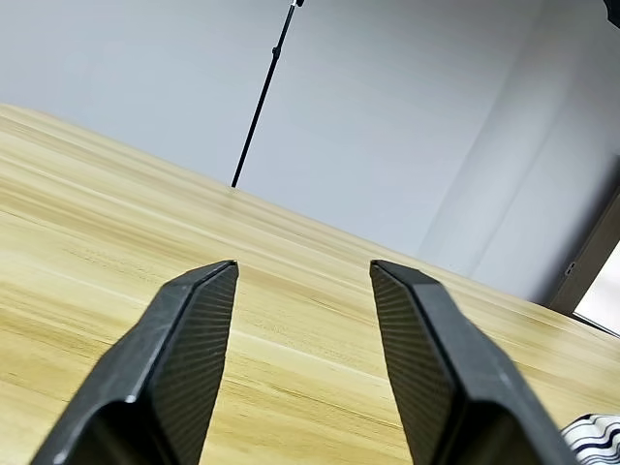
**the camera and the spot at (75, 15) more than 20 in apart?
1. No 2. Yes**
2

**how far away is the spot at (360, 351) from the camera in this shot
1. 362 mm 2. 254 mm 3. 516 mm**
2

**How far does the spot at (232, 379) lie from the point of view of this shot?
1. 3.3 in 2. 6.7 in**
2

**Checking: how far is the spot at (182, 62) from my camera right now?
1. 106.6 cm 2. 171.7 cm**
1

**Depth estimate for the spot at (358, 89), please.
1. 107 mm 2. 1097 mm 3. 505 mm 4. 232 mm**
2

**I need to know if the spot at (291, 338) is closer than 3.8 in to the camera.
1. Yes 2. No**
2

